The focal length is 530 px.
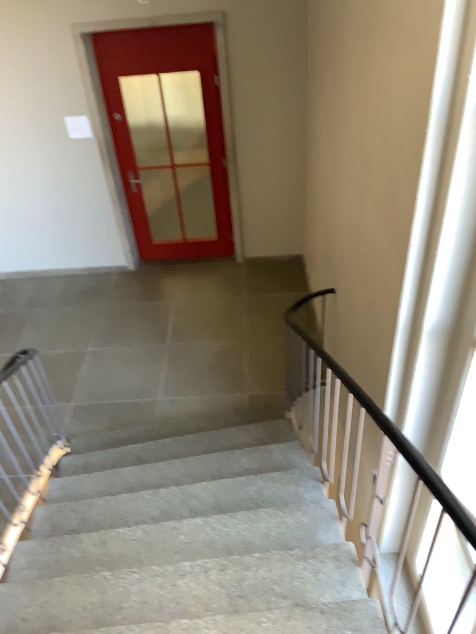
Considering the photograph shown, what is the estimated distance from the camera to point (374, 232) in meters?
2.46

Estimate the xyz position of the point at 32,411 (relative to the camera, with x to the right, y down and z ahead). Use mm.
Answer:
(-1336, 659, 3447)

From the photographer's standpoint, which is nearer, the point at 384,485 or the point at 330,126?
the point at 384,485

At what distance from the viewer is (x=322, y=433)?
9.47 ft

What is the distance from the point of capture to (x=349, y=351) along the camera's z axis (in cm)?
338

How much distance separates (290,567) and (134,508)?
3.36 ft

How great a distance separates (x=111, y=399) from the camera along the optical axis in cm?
442

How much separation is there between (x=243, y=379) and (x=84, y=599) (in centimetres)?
244

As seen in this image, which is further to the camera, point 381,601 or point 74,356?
point 74,356

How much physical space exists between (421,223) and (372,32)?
0.96 metres

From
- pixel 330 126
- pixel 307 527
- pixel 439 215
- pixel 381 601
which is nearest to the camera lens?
pixel 439 215

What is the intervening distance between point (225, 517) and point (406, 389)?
117 cm

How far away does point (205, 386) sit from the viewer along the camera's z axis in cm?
448

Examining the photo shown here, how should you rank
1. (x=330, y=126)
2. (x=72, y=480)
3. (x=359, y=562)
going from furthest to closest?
(x=330, y=126)
(x=72, y=480)
(x=359, y=562)

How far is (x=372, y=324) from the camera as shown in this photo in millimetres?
2633

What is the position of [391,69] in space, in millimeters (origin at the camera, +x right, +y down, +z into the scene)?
(599, -933, 2045)

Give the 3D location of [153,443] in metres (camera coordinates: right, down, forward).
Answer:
(-0.60, 0.96, 3.82)

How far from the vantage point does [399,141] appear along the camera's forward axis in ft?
6.61

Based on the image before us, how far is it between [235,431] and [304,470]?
0.82 meters

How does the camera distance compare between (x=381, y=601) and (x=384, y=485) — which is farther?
(x=384, y=485)

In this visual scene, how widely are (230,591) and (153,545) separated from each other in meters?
0.52

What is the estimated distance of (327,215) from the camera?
4.05 m

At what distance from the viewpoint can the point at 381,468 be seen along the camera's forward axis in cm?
265
